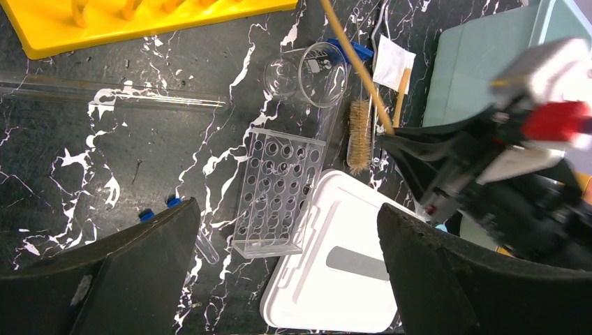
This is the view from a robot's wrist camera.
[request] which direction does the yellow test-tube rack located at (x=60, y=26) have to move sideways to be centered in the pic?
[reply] Right.
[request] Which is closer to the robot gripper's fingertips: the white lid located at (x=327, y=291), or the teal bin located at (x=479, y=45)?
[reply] The white lid.
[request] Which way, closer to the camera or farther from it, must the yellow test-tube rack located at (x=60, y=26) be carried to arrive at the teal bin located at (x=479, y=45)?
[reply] Farther.
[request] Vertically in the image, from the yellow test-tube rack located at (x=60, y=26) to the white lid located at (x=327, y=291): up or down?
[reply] Down.
